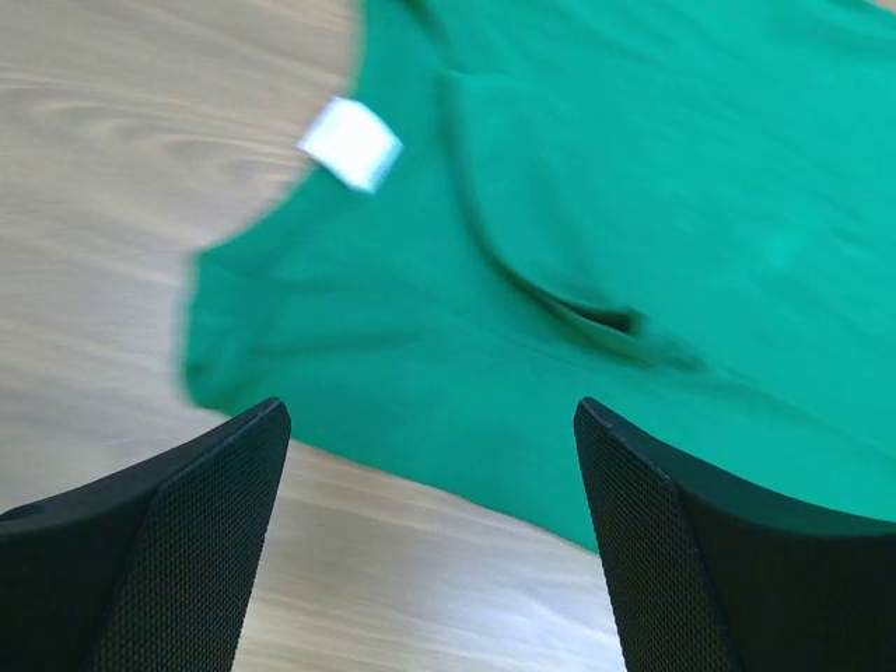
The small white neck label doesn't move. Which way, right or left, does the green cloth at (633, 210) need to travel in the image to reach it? left
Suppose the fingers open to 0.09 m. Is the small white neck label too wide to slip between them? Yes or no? no
